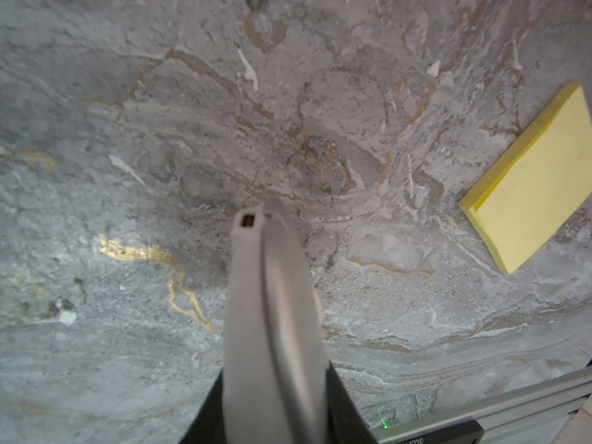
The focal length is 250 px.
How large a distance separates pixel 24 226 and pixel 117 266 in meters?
0.031

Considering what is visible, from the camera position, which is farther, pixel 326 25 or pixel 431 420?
pixel 431 420

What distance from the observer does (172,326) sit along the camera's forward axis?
0.113 metres

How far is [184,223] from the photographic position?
0.319 ft

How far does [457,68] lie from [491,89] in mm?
25

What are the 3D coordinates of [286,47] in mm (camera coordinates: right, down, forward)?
(-4, -58, 87)

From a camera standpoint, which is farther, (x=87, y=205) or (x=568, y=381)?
(x=568, y=381)

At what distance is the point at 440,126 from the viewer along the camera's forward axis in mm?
122

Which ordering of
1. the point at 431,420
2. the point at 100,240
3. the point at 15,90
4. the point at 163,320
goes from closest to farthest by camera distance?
1. the point at 15,90
2. the point at 100,240
3. the point at 163,320
4. the point at 431,420

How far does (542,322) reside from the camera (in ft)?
0.788

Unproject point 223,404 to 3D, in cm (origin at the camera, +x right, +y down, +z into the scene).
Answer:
(-1.9, 4.5, 6.5)

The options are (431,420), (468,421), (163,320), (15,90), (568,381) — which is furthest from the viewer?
(568,381)

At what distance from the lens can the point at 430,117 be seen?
11.8cm

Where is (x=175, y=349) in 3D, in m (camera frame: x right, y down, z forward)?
(-0.059, 0.058, 0.119)

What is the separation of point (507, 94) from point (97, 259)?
0.196 metres

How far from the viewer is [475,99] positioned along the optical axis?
0.123 meters

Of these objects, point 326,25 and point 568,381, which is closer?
point 326,25

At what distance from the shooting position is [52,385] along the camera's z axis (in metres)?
0.105

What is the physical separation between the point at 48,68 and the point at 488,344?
0.314m

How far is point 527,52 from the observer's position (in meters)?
0.123

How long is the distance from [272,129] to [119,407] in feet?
0.486

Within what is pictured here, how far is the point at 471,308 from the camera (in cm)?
19.3

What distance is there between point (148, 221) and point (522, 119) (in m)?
0.187
